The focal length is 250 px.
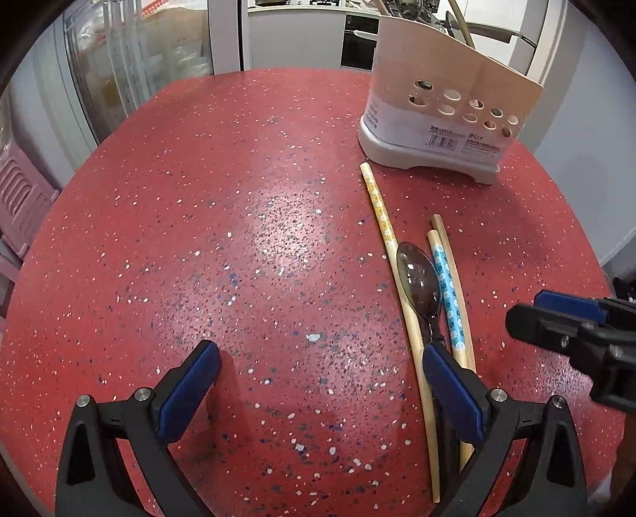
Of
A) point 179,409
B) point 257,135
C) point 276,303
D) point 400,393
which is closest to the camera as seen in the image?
point 179,409

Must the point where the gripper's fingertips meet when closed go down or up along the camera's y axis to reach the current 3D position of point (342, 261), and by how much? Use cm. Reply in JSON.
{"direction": "up", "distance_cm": 4.0}

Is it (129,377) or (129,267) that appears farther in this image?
(129,267)

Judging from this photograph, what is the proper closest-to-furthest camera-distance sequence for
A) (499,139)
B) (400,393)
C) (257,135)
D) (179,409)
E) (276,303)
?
(179,409), (400,393), (276,303), (499,139), (257,135)

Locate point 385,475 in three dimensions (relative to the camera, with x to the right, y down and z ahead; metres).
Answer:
(0.033, 0.101, 0.087)

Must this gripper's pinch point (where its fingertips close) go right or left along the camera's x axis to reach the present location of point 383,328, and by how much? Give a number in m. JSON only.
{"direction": "right", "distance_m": 0.034}

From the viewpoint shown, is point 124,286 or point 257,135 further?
point 257,135

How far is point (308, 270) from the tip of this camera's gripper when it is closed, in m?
0.038

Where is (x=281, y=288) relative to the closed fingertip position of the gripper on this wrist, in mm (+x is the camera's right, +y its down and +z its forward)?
(-21, -25, 4)

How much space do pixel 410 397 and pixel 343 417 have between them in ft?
0.119

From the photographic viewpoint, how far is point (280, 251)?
0.480 ft

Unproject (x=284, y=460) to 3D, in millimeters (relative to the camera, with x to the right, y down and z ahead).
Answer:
(-17, 90, 90)

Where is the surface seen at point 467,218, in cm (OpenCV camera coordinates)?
(12.2, -4.4, 17.3)

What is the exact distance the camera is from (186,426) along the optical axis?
2.62 inches

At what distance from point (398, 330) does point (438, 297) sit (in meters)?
0.030

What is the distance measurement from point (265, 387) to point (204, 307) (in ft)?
0.183

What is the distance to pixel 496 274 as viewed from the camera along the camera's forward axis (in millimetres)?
147

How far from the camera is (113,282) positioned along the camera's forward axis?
127 mm

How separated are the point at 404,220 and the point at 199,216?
0.482 feet

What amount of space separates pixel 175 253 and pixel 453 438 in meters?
0.198

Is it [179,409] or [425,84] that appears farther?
[425,84]

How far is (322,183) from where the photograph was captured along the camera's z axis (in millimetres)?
179

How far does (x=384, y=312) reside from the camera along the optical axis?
0.131 metres

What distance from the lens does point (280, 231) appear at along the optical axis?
0.154 meters

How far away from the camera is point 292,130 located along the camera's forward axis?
22.0 cm

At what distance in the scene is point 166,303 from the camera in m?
0.124

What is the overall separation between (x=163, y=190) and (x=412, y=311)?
0.695 feet
